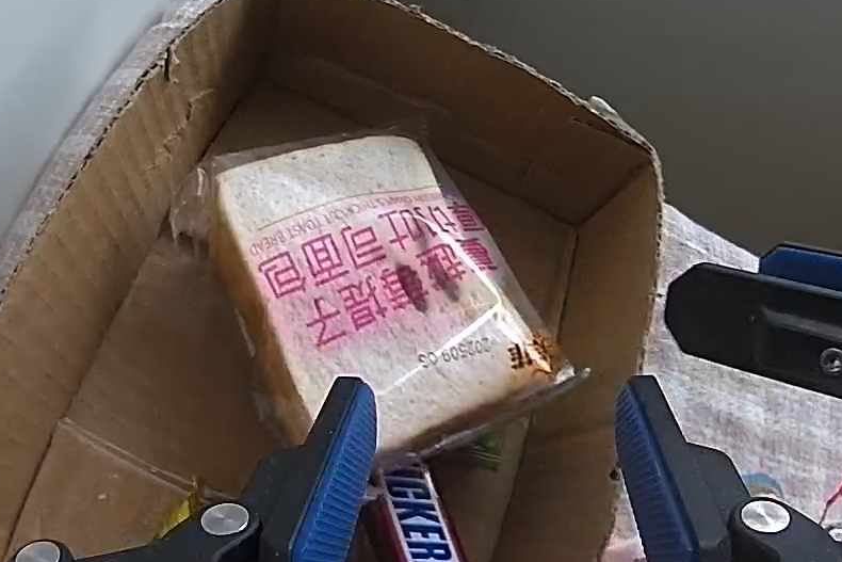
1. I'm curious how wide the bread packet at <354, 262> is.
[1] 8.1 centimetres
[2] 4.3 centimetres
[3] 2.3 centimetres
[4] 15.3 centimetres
1
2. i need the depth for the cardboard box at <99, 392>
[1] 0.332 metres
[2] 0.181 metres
2
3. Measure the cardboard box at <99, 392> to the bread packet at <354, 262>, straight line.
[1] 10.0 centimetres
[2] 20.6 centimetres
1
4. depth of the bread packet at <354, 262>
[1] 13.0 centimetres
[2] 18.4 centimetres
2
